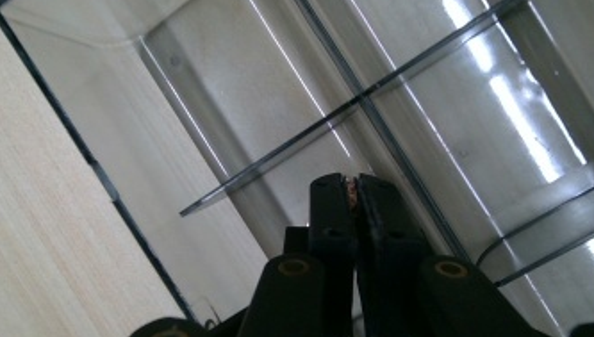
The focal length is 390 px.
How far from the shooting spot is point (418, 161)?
4.72 inches

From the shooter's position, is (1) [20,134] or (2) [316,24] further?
(1) [20,134]

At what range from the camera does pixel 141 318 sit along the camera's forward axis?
0.473ft

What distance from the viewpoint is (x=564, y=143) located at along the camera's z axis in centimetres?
11.1

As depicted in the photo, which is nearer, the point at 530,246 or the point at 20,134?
the point at 530,246

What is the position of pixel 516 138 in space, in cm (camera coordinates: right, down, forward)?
(6.6, -0.9, 11.4)

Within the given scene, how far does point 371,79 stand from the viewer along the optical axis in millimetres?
120

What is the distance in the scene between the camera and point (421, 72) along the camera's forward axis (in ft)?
0.385

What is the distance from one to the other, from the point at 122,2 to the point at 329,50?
7.3 cm

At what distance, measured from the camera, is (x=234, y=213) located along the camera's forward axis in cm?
13.3

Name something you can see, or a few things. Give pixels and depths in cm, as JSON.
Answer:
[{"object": "box", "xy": [227, 77], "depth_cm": 12.9}]

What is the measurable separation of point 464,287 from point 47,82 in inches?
3.89

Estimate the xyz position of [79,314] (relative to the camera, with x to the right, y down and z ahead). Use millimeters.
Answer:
(-83, 56, 149)

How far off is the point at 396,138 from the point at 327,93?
0.026 m

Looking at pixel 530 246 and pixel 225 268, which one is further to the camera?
pixel 225 268

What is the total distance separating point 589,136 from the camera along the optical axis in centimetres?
11.0

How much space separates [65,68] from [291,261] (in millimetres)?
80

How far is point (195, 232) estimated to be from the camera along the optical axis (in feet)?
0.448
